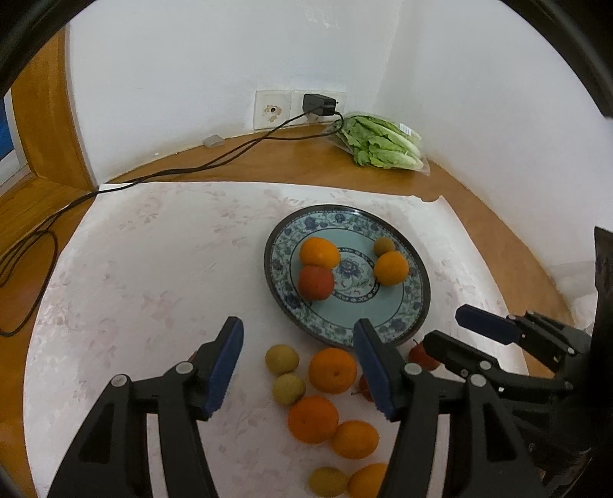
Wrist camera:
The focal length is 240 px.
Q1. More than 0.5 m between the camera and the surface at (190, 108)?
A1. no

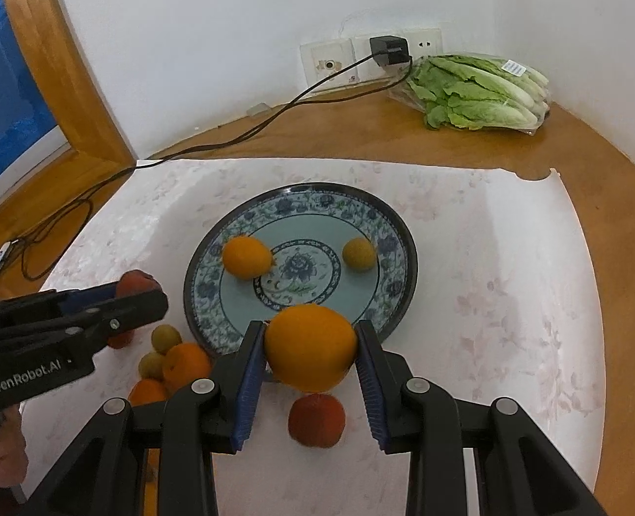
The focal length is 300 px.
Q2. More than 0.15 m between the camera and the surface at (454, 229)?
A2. yes

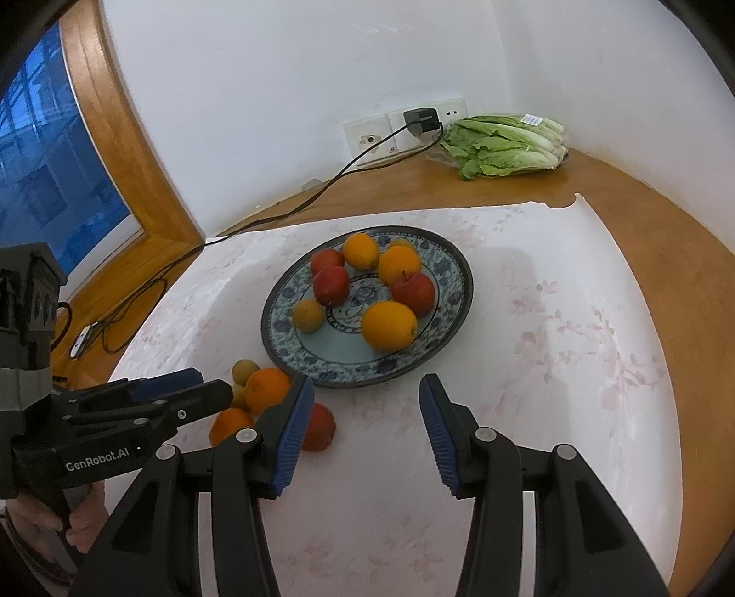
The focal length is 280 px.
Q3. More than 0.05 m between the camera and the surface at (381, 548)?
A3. yes

